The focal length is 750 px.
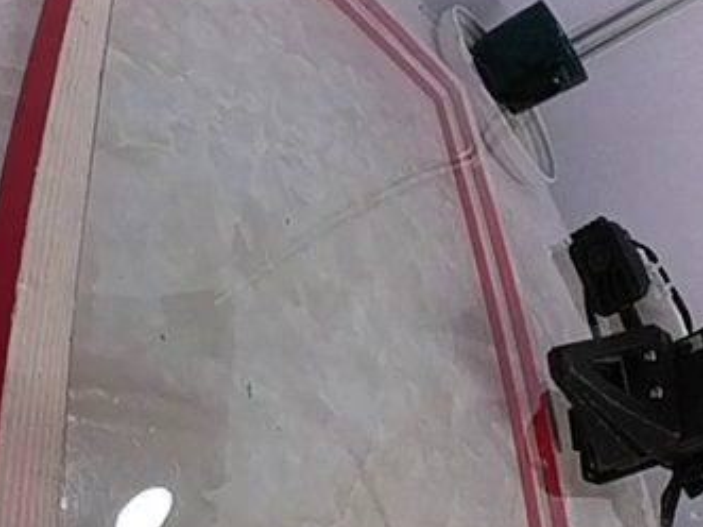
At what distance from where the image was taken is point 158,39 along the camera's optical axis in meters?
0.277

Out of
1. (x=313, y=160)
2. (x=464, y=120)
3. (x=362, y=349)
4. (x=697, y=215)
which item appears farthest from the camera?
(x=697, y=215)

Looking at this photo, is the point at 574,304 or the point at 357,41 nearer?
the point at 357,41

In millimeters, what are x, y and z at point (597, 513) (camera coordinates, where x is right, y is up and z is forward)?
(177, -173, 492)

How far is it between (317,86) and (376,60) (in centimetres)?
11.4

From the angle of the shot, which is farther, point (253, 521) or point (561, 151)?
point (561, 151)

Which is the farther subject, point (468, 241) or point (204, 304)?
point (468, 241)

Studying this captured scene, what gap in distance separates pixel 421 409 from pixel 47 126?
210 millimetres

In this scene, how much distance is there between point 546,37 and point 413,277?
37.8 cm

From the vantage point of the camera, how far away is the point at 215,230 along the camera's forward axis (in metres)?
0.257

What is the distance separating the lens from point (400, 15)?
592mm

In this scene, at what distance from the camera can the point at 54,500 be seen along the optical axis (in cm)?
13.7

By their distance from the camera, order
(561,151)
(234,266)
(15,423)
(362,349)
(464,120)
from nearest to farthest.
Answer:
(15,423)
(234,266)
(362,349)
(464,120)
(561,151)

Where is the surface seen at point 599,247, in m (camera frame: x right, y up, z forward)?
(0.149, 0.010, 0.433)

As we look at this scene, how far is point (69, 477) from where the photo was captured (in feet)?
0.537

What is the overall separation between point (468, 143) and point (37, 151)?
1.370 feet

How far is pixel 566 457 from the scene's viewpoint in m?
0.469

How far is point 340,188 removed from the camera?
1.163ft

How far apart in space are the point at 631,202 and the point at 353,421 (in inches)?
24.29

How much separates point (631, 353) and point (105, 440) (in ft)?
0.963

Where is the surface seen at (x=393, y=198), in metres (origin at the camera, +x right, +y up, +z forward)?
(0.023, 0.035, 0.404)

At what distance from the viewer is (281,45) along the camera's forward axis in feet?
1.206

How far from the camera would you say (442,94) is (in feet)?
1.804
